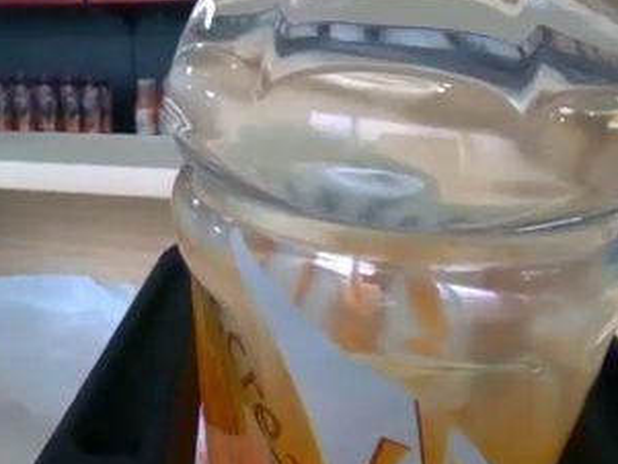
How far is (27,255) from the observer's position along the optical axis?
1.783 feet

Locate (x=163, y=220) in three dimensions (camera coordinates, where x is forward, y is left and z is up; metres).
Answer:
(0.507, 0.110, 0.008)

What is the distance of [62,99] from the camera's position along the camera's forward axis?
1.607 metres

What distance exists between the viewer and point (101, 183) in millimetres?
419

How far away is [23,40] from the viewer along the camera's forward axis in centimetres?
172.8

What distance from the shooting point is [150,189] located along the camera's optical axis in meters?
0.409

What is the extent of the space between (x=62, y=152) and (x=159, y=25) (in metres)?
1.347

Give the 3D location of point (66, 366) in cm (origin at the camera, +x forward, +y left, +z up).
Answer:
(29.8, 11.0, -6.1)

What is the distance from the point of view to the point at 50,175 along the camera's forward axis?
42.3 centimetres

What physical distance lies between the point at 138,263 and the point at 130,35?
1333mm

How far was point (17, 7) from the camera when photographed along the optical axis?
1.688m

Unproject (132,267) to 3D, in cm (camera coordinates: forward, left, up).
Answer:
(53.1, 14.1, -2.9)

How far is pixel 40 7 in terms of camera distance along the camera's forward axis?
1.691m

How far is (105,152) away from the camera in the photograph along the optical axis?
45.8cm
